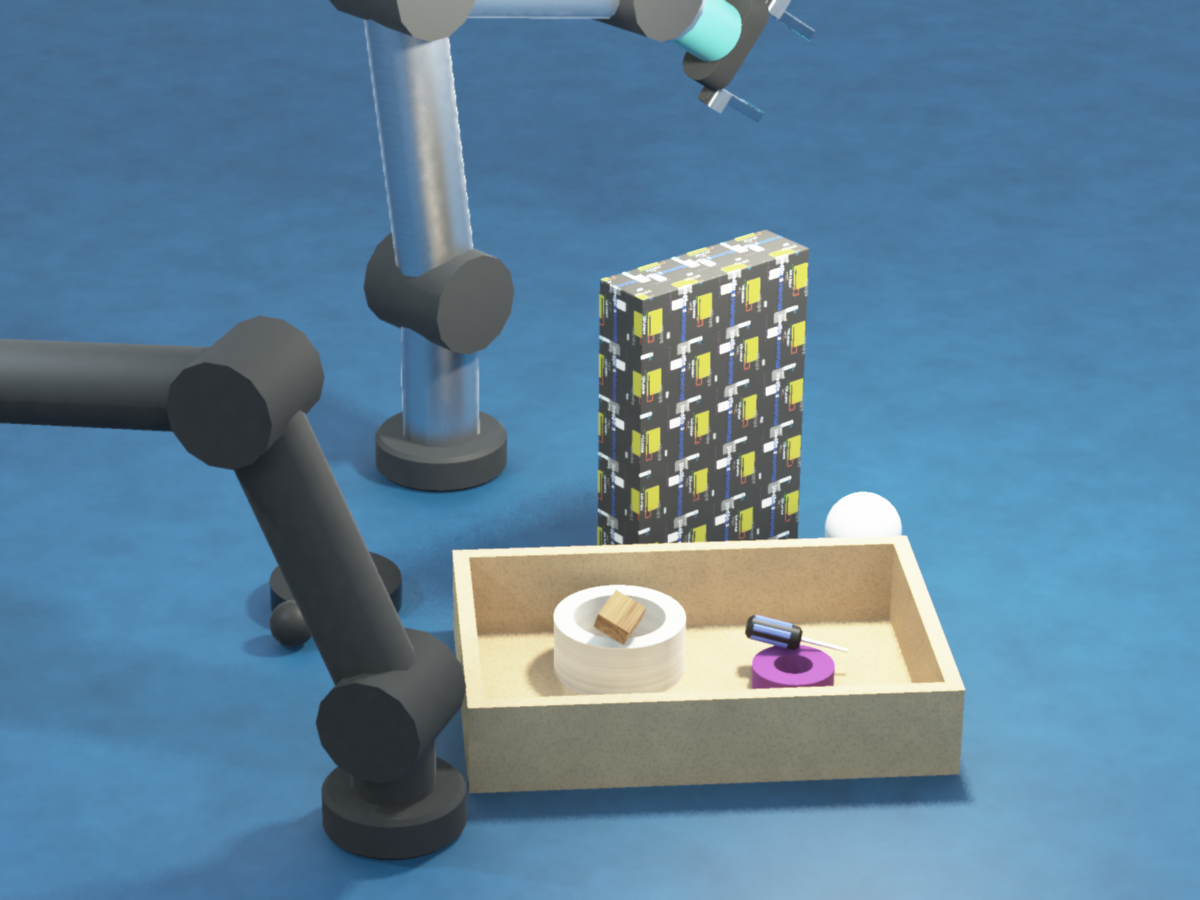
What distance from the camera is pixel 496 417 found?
3044mm

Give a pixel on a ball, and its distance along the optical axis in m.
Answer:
(289, 625), 2.609 m

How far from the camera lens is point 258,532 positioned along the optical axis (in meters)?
2.82

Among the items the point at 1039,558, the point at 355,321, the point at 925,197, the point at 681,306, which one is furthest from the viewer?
the point at 925,197

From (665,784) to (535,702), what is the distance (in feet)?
0.41

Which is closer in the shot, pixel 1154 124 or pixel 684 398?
pixel 684 398

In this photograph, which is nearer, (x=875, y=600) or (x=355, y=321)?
(x=875, y=600)

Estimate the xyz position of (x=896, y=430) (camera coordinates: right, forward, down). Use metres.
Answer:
(0.283, 3.024, -0.019)

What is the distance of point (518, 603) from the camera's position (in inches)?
103.95

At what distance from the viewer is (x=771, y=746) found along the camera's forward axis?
7.978ft

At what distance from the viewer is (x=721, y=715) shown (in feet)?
7.93

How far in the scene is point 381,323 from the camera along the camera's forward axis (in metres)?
3.25

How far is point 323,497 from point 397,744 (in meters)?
0.19

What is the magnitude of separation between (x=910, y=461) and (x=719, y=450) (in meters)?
0.32

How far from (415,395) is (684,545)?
14.41 inches

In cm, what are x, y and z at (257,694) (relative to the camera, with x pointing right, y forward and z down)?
(-27.6, 256.0, 19.7)

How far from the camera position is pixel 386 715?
2291mm

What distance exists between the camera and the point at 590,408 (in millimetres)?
3064
